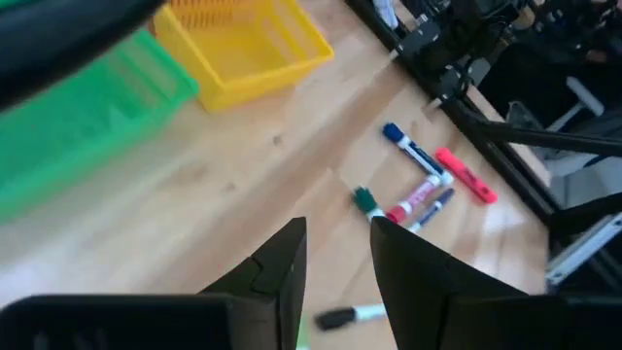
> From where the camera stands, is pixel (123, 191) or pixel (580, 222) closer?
pixel (123, 191)
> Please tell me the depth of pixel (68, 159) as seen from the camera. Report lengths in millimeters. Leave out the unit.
166
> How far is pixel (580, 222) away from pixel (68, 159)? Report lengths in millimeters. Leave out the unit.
681
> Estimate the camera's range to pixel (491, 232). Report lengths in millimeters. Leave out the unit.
454
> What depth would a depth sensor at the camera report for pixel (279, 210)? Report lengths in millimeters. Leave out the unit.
286
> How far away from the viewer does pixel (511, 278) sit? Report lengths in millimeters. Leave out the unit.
433
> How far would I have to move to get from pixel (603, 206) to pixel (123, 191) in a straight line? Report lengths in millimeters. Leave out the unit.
656
